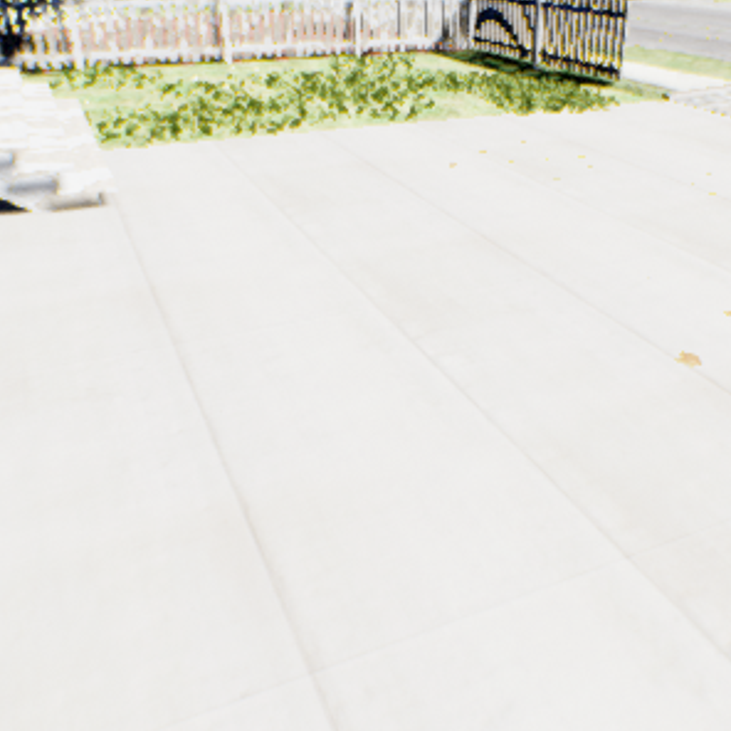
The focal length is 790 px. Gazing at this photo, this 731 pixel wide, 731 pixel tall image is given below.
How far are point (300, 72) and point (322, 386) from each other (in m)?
10.7

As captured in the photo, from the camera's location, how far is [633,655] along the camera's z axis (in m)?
2.56

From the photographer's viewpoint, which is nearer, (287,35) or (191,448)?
(191,448)

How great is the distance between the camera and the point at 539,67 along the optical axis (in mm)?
13774

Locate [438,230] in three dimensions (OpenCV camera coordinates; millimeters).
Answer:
(599, -1086, 6264)

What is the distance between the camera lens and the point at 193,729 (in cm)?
242

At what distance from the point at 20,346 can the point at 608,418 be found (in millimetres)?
3270

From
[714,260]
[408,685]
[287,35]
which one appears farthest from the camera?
[287,35]

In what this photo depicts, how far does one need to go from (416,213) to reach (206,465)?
371 cm

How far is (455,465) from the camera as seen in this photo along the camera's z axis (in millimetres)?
3512

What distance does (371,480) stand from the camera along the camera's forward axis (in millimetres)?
3441

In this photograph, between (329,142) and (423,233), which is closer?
(423,233)

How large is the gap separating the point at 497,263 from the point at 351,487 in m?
2.76

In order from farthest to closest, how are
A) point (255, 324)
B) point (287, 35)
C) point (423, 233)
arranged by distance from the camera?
point (287, 35) > point (423, 233) > point (255, 324)

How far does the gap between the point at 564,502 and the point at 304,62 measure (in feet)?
42.8

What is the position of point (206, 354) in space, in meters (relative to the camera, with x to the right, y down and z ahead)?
(-0.88, -0.07, 4.52)

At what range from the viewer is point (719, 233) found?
20.0ft

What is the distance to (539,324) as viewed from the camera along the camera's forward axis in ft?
15.5

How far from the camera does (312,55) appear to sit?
15471mm

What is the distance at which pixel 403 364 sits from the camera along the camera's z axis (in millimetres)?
4342

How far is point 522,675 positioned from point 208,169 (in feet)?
21.6

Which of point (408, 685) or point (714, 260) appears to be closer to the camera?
point (408, 685)

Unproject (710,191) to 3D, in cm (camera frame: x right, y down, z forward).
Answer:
(323, -164, 710)
